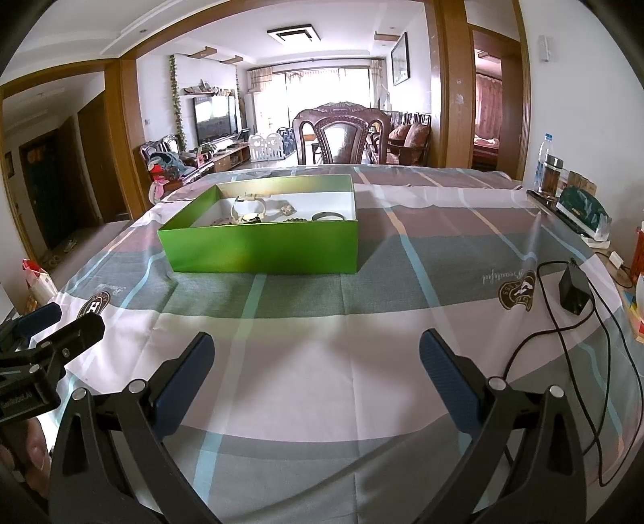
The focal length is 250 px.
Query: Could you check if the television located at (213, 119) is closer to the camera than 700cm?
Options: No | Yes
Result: Yes
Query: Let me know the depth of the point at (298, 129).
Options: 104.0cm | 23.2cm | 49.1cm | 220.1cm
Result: 104.0cm
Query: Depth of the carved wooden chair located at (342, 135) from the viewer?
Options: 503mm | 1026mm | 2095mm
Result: 1026mm
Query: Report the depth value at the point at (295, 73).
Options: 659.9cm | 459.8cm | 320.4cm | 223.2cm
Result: 459.8cm
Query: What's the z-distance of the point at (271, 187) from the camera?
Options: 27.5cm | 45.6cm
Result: 45.6cm
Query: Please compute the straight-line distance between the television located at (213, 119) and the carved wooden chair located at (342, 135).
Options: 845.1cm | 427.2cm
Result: 427.2cm
